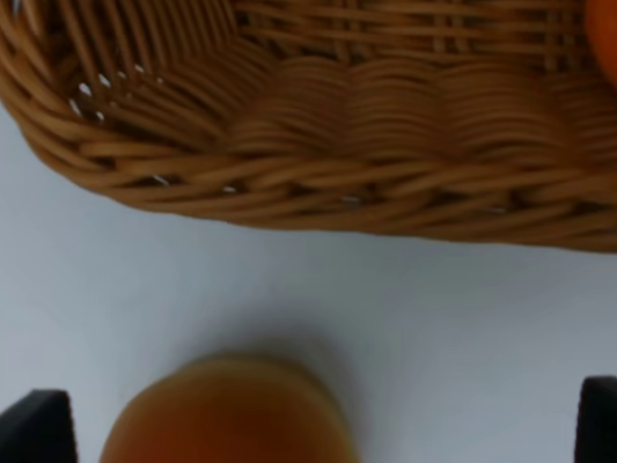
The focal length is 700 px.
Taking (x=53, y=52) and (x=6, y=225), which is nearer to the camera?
(x=53, y=52)

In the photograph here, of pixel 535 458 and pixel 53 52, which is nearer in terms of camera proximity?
pixel 53 52

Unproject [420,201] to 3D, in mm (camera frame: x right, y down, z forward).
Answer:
(21, -5, 128)

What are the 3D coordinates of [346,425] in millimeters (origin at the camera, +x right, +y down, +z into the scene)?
(11, 54, 196)

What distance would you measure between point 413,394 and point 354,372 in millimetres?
18

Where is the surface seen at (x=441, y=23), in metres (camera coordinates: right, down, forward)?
(0.034, -0.053, 0.181)

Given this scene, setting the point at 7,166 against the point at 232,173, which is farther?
the point at 7,166

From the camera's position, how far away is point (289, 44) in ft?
0.61

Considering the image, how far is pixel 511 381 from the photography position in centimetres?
19.4

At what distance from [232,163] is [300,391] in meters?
0.08

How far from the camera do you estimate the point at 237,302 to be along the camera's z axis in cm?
19.9

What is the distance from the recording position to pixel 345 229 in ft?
0.42

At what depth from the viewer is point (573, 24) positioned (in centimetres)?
17.9

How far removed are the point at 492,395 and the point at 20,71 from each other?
0.474 feet

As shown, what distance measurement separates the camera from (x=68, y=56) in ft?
0.43

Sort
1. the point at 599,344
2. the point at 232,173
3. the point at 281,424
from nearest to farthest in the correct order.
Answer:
the point at 232,173 < the point at 281,424 < the point at 599,344

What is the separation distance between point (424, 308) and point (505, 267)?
0.081 ft

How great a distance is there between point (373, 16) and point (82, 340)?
12.2 centimetres

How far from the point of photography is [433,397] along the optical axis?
196mm

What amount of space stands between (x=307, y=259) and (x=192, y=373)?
0.145 feet

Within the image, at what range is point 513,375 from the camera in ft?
0.64

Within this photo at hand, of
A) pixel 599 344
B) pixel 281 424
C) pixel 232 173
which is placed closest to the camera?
pixel 232 173

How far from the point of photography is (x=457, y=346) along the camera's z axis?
195 mm
